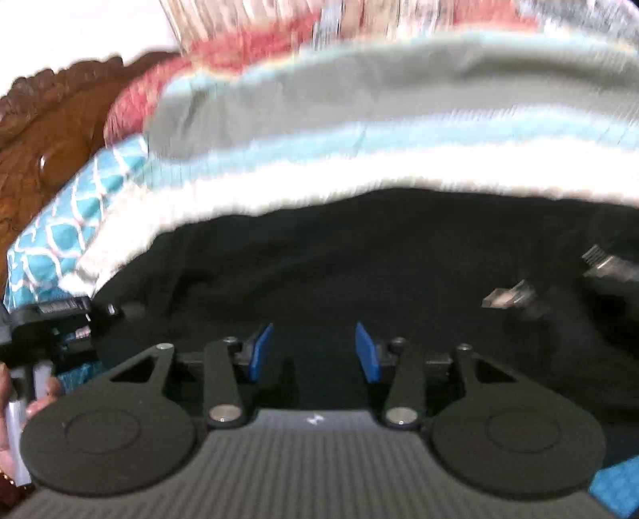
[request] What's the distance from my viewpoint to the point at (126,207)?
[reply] 59.8 cm
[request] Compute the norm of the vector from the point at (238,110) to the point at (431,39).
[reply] 44.7 cm
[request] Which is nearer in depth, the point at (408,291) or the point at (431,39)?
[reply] the point at (408,291)
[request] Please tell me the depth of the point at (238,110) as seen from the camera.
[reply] 61.7 cm
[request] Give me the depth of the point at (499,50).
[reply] 34.5 cm
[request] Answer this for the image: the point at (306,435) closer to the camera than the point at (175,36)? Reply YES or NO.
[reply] YES
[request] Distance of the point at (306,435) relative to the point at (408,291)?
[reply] 15.3 cm
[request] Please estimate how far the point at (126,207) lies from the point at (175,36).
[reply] 104.4 cm
